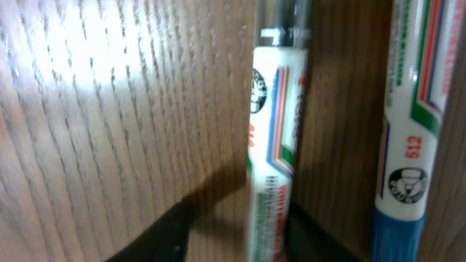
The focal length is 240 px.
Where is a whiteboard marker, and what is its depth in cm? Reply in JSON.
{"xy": [282, 14], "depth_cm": 5.7}
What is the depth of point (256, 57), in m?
0.06
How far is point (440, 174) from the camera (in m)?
0.09
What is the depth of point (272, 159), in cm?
6.8
